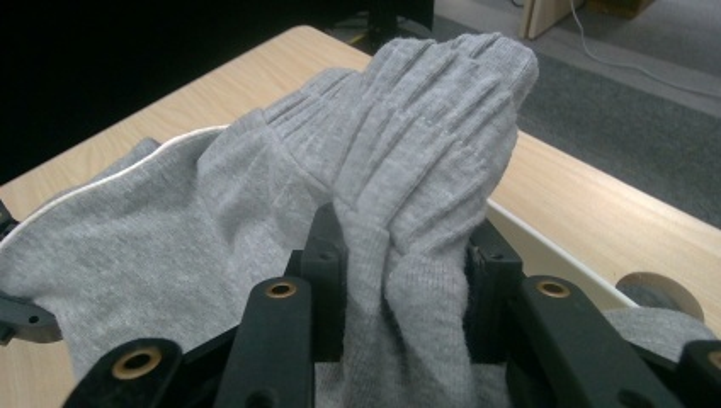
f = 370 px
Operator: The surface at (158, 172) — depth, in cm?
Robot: It's about 16.6 cm away.
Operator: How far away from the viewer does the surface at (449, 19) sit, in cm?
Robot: I'd say 172.5 cm.
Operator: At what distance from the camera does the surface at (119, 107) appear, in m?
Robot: The camera is 0.713 m from the surface at (119, 107).
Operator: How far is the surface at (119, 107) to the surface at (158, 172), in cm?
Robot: I'd say 68.5 cm.
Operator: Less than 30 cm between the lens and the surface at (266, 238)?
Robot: Yes
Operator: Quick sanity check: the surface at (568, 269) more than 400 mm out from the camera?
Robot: No
